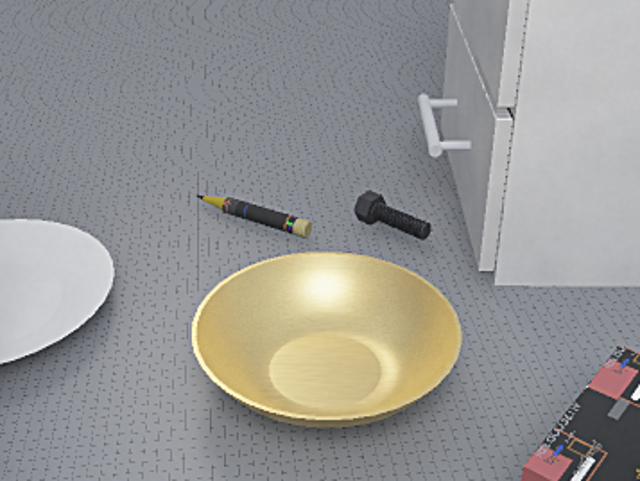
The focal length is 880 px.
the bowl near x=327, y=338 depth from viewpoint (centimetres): 64.3
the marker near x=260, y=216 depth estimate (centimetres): 77.6
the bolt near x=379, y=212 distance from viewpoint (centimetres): 77.2
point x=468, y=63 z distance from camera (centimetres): 75.8
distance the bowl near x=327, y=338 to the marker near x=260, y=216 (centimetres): 17.2
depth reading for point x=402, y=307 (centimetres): 64.4
